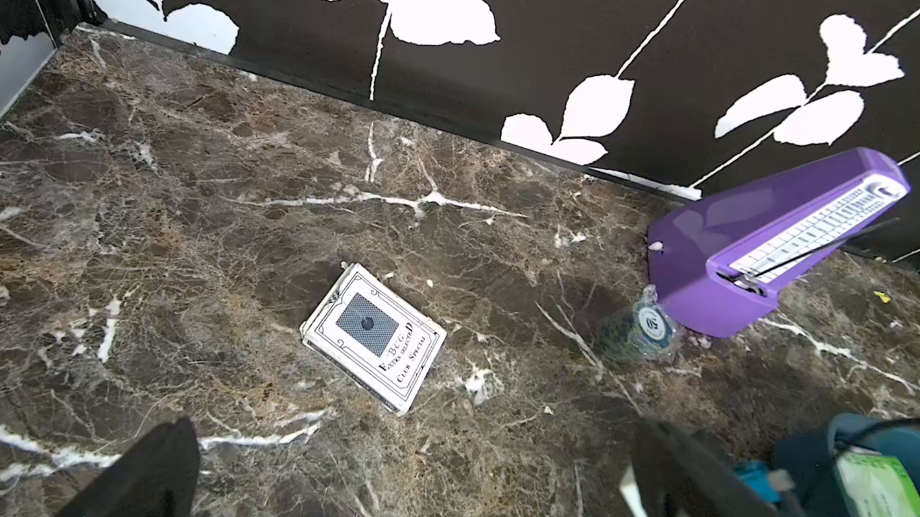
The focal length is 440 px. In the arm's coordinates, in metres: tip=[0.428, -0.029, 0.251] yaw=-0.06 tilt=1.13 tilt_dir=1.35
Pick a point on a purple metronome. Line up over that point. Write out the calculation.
Purple metronome: at (730, 248)
Spot straight below the gripper: (303, 505)
Gap right in the picture ≈ 0.343 m
Gap up in the picture ≈ 0.181 m
Picture right, in the arm's axes = (cos(yaw), sin(yaw)) = (cos(-0.06), sin(-0.06)) = (0.998, -0.060)
Picture up, in the arm's axes = (-sin(yaw), cos(yaw)) = (0.060, 0.998)
Move = gap right × picture right + gap up × picture up = 0.343 × (0.998, -0.060) + 0.181 × (0.060, 0.998) = (0.353, 0.160) m
Target = tip + move = (0.428, -0.029) + (0.353, 0.160) = (0.781, 0.131) m
Length of the move = √(0.353² + 0.160²) = 0.388 m
Lined up to begin with (within 0.02 m)? 0.388 ≥ 0.02, so no
